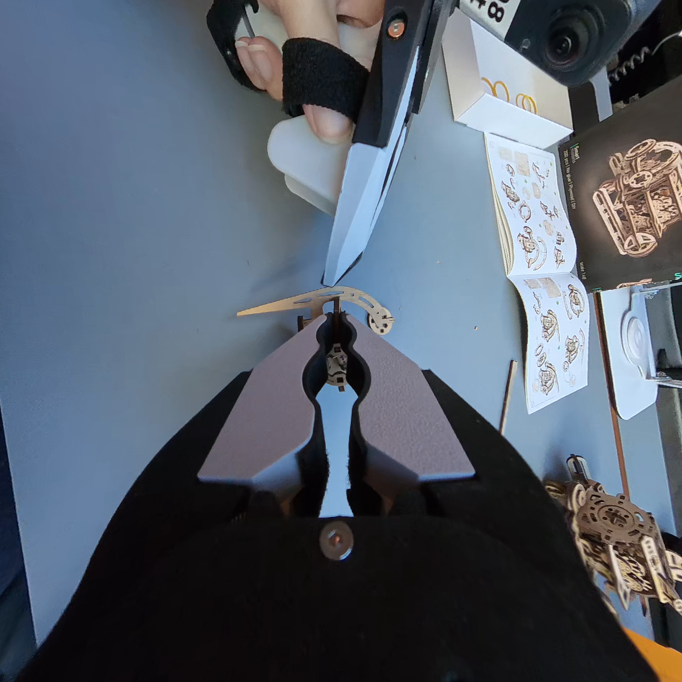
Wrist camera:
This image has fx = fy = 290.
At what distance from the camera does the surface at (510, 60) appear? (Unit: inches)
about 13.3 inches

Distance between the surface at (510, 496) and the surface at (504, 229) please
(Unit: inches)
about 12.3 inches

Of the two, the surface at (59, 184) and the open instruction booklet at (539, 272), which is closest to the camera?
the surface at (59, 184)

